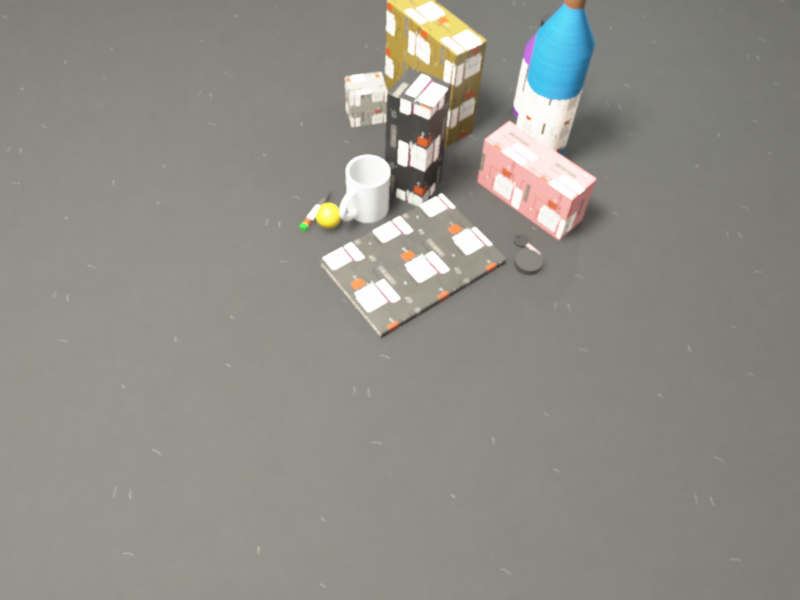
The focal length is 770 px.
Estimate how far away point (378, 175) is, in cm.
123.5
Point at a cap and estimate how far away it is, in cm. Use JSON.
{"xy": [528, 262], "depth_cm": 119.1}
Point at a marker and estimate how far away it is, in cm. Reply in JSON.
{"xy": [313, 213], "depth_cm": 123.3}
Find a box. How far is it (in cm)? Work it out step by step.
Pixel: (535, 180)
Opposite edges: (484, 147), (583, 213)
Span in the image = sqrt((583 - 484)^2 + (213 - 147)^2) = 119 px
Physical span: about 18.9 cm
Depth = focal length * physical span / span in the image = 770 * 18.9 / 119 = 122.3 cm
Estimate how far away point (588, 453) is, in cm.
103.0
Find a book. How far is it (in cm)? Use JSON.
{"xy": [411, 264], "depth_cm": 118.0}
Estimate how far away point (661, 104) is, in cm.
142.4
